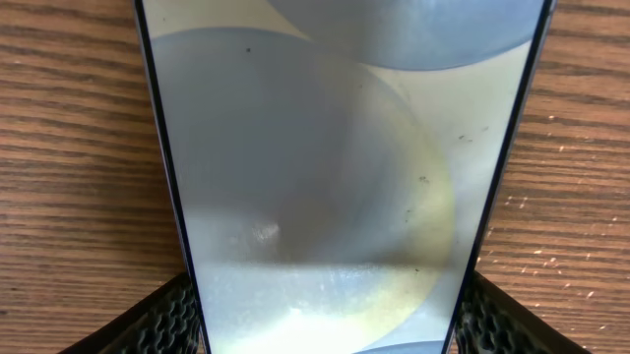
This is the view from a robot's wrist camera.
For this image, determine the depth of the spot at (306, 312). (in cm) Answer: It's 9.1 cm away.
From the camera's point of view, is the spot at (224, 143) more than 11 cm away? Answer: No.
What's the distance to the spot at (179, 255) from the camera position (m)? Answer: I'd say 0.092 m.
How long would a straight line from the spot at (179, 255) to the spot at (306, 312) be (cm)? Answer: Around 4.0 cm, point to point.
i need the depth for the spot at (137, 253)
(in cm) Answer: That's 9.2 cm.
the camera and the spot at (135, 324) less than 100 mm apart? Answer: Yes.
